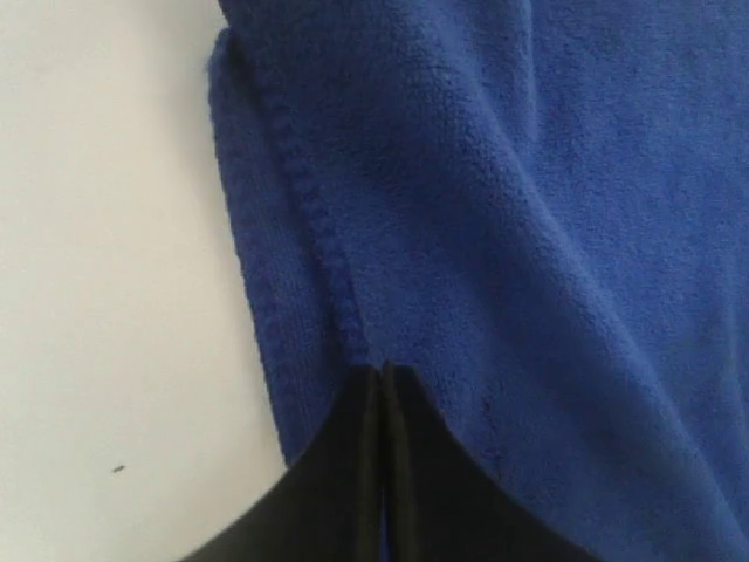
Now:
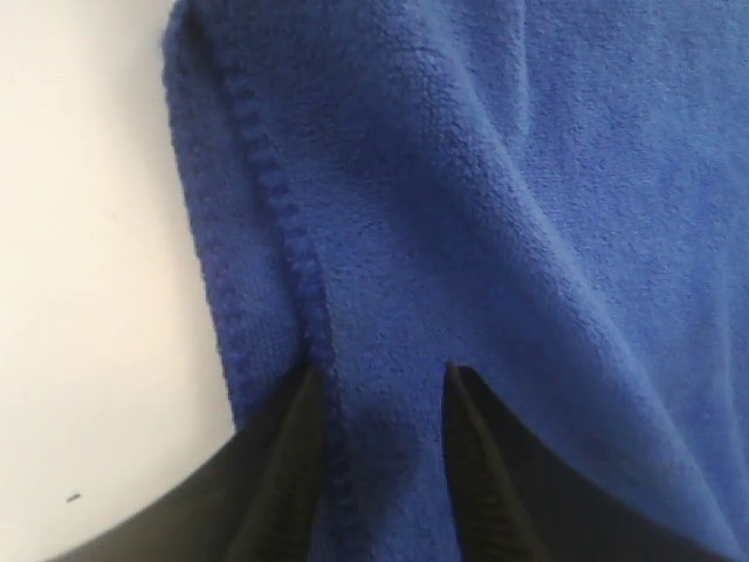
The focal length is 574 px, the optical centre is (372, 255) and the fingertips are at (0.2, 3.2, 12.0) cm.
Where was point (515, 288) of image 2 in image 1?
[526, 284]
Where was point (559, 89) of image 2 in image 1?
[567, 99]
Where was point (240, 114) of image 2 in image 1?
[276, 128]
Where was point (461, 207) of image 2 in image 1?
[476, 208]
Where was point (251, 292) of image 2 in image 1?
[285, 287]
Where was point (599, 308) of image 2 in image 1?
[606, 303]
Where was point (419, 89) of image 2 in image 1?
[435, 103]
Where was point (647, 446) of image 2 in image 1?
[654, 436]
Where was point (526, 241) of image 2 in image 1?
[535, 240]
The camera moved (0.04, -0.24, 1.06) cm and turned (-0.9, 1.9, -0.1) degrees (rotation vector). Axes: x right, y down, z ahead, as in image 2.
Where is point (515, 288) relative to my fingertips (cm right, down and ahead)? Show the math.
Same point in image 1: (526, 284)
Lens distortion: small
Corrected for the turn = (526, 284) rotated by (0.9, -1.9, 0.1) degrees = (506, 275)
Disparity in y = 275 - 288 = -13 px
Pixels from centre = 275 - 255 = 20 px
Depth = (focal length * move down - pixels from centre * move ahead) / disparity = (574 * (-0.24) - 20 * 1.06) / (-13) = (-137.76 - 21.2) / (-13) = -158.96 / (-13) = 12.2 cm
Right of the camera = (x - centre x) * depth / focal length = (515 - 372) * 12.2 / 574 = 3.0 cm
Down from the camera = (y - centre y) * depth / focal length = (288 - 255) * 12.2 / 574 = 0.7 cm
From the fingertips = (right, down, depth) - fingertips = (3.0, 0.7, 12.2) - (0.2, 3.2, 12.0) = (2.8, -2.5, 0.2) cm
Between the fingers? no
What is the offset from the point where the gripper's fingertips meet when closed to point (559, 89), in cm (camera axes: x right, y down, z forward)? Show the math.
Same point in image 1: (567, 99)
Lens distortion: small
Corrected for the turn = (567, 99) rotated by (0.9, -1.9, 0.1) degrees = (547, 91)
Disparity in x = 547 - 559 = -12 px
Pixels from centre = 547 - 372 = 175 px
Depth = (focal length * move right - pixels from centre * move ahead) / disparity = (574 * 0.04 - 175 * 1.06) / (-12) = (22.96 - 185.5) / (-12) = -162.54 / (-12) = 13.5 cm
Right of the camera = (x - centre x) * depth / focal length = (559 - 372) * 13.5 / 574 = 4.4 cm
Down from the camera = (y - centre y) * depth / focal length = (89 - 255) * 13.5 / 574 = -3.9 cm
From the fingertips = (right, down, depth) - fingertips = (4.4, -3.9, 13.5) - (0.2, 3.2, 12.0) = (4.2, -7.1, 1.5) cm
Between the fingers? no
